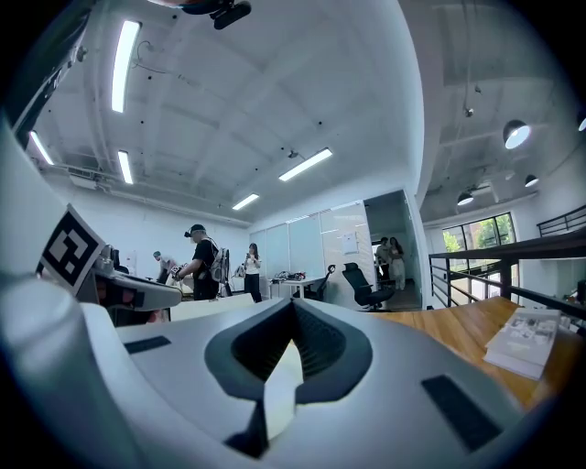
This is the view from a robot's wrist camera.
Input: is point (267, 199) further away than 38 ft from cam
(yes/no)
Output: no
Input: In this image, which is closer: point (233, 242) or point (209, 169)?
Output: point (209, 169)
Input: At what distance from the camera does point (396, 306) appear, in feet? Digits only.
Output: 7.3
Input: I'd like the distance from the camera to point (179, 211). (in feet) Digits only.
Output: 11.8
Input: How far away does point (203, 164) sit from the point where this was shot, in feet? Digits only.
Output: 10.4
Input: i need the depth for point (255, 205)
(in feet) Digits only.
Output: 17.5
